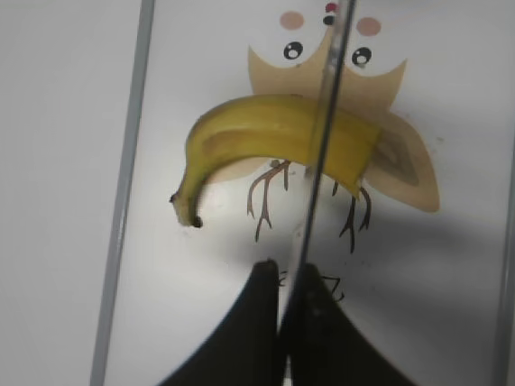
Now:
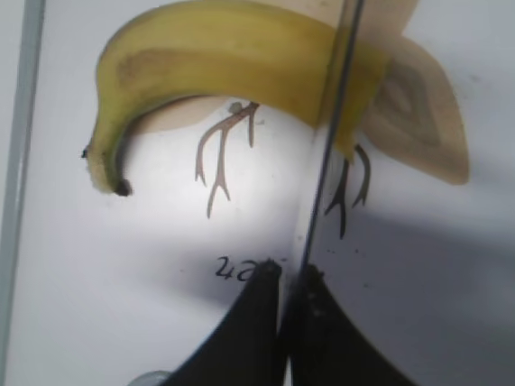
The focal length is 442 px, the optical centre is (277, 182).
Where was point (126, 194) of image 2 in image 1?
[199, 226]
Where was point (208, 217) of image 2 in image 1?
[256, 241]
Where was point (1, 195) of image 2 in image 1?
[109, 229]
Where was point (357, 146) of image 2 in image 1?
[361, 188]
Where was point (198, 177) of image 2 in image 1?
[249, 212]
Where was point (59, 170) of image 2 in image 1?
[151, 210]
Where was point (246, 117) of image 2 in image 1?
[282, 170]
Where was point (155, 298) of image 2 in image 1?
[220, 301]
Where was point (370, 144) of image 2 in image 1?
[370, 186]
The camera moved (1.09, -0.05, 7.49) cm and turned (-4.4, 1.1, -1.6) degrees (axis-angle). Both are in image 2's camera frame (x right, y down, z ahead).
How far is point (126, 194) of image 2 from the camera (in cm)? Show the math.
In image 1: (199, 226)
Lens distortion: small
Corrected for the turn = (199, 226) rotated by (4.4, -1.1, 1.6) degrees = (190, 190)
Parallax in x = 190 - 126 = 64 px
Pixels from centre = 190 - 277 = -87 px
Depth = (focal length * move right - pixels from centre * move ahead) / parallax = (442 * 1.09 - (-87) * 7.49) / 64 = (481.78 - (-651.63)) / 64 = 1133.41 / 64 = 17.7 cm
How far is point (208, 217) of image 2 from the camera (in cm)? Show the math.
In image 1: (256, 241)
Lens distortion: small
Corrected for the turn = (256, 241) rotated by (4.4, -1.1, 1.6) degrees = (247, 206)
Parallax in x = 247 - 208 = 39 px
Pixels from centre = 247 - 277 = -30 px
Depth = (focal length * move right - pixels from centre * move ahead) / parallax = (442 * 1.09 - (-30) * 7.49) / 39 = (481.78 - (-224.7)) / 39 = 706.48 / 39 = 18.1 cm
